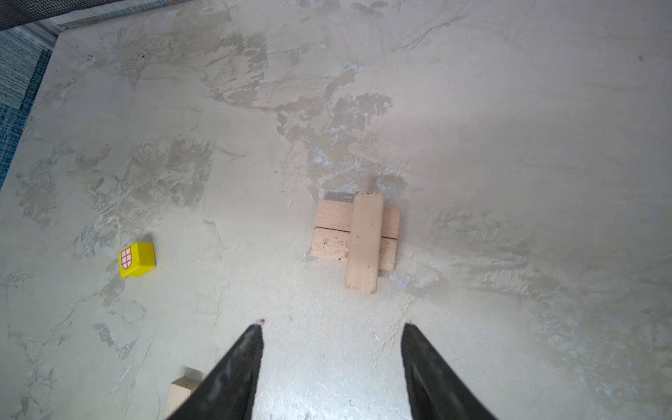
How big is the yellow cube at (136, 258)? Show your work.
True size ≈ 3.6 cm
Edge pixels: (135, 242), (138, 276)
Size in pixels = √((138 − 135)² + (276 − 242)²) = 34 px
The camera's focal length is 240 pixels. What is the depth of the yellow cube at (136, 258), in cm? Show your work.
Depth = focal length × true size ÷ size in pixels = 240 × 3.6 ÷ 34 = 25.4 cm
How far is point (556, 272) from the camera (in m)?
0.177
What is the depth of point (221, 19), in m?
0.336
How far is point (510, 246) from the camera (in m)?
0.188
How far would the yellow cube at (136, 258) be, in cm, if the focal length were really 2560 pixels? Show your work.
Depth = focal length × true size ÷ size in pixels = 2560 × 3.6 ÷ 34 = 271.1 cm
